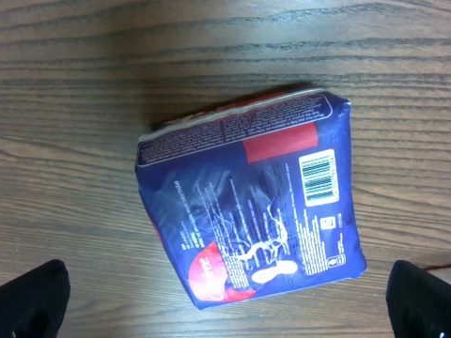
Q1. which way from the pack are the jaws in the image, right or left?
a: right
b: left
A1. b

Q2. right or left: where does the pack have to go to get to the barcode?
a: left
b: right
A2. b

